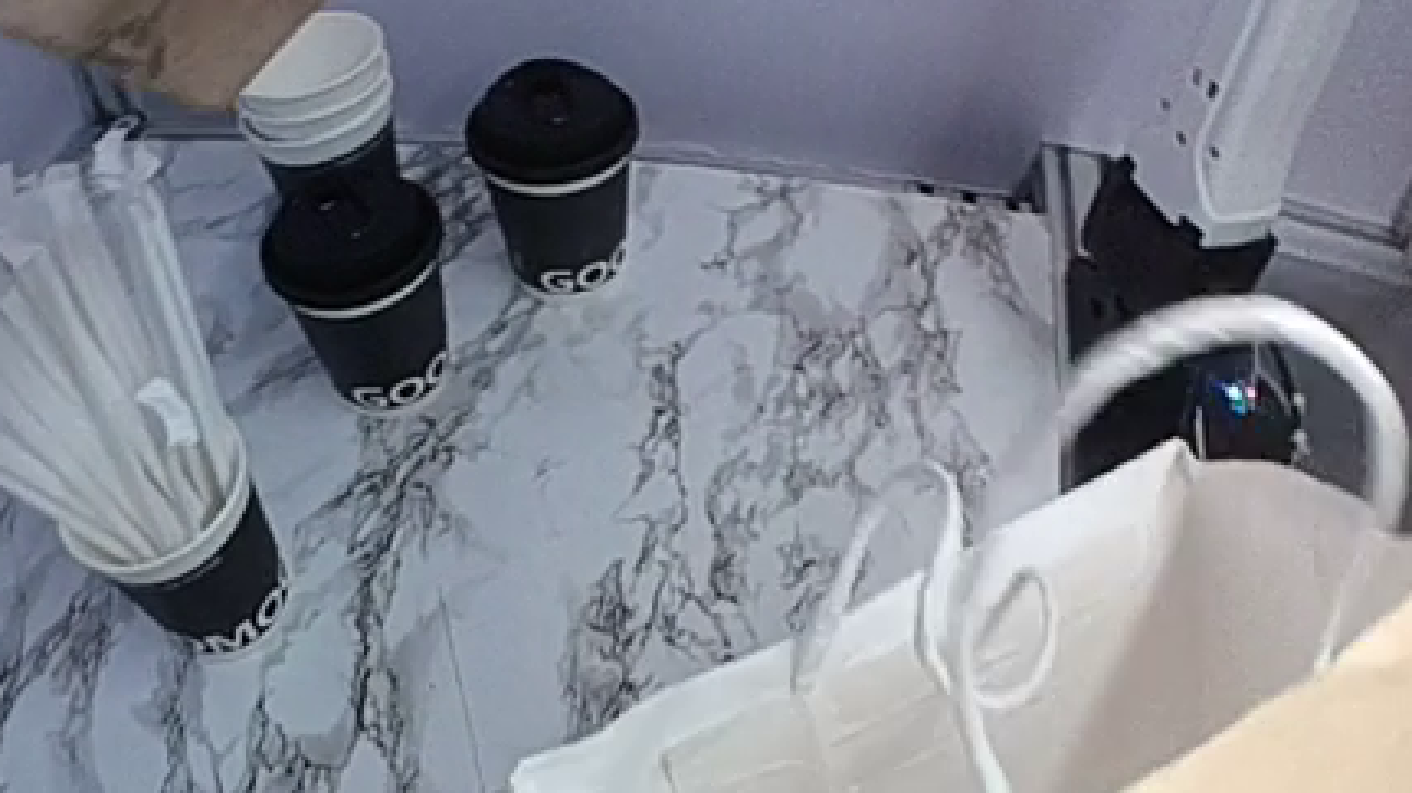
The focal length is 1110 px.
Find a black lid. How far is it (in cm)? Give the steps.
Location: (552, 119)
Endpoints: (470, 121), (637, 121)
Apparent size = 637 − 470 = 167 px
Physical size ≈ 8.5 cm
Depth = focal length × physical size / apparent size = 1110 × 8.5 / 167 = 56.5 cm
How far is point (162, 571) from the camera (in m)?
0.430
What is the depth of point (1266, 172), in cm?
38.0
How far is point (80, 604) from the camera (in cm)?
54.8
